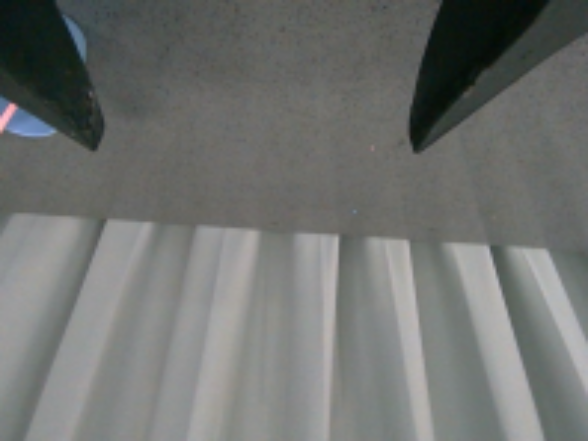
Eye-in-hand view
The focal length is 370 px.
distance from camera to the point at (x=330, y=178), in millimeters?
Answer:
540 mm.
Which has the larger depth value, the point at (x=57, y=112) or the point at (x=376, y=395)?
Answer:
The point at (x=376, y=395).
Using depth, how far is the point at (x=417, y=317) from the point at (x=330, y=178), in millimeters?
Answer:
271 mm.
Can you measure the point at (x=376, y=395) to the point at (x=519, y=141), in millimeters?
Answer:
408 mm.
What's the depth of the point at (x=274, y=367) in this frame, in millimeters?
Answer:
552 mm.
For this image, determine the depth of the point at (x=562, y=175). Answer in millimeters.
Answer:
522 mm.
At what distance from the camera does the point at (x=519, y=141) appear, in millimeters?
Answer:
466 mm.
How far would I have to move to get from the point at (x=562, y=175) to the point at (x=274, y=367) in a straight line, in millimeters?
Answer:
505 mm.
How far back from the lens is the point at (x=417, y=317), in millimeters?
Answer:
595 mm.
